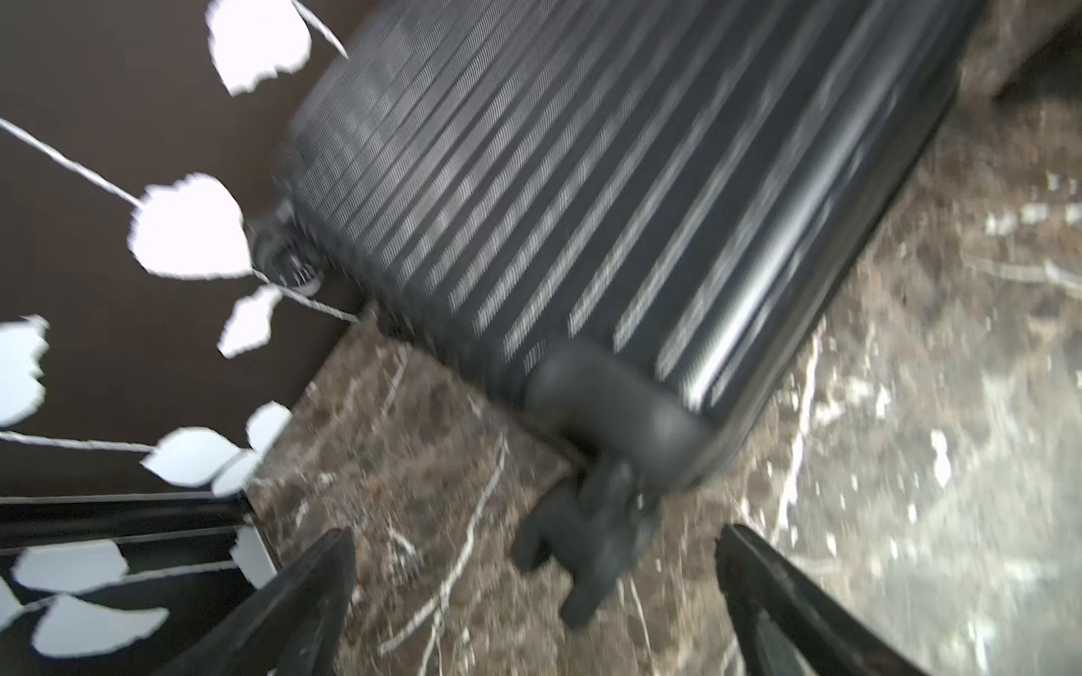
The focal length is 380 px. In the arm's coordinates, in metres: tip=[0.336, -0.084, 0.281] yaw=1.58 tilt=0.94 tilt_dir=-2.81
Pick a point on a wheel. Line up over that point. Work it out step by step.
Wheel: pixel (592, 545)
Going straight down, the gripper lands at: (600, 527)
Gap right in the picture ≈ -0.004 m
Gap up in the picture ≈ -0.006 m
Picture right, in the arm's axes = (cos(yaw), sin(yaw)) = (cos(1.58), sin(1.58)) = (-0.009, 1.000)
Picture up, in the arm's axes = (-sin(yaw), cos(yaw)) = (-1.000, -0.009)
Move = gap right × picture right + gap up × picture up = -0.004 × (-0.009, 1.000) + (-0.006) × (-1.000, -0.009) = (0.006, -0.004) m
Goal = tip + move = (0.336, -0.084) + (0.006, -0.004) = (0.342, -0.088) m
Length of the move = √(0.006² + (-0.004)²) = 0.007 m
Lined up before moving (within 0.02 m)? 0.007 < 0.02, so yes
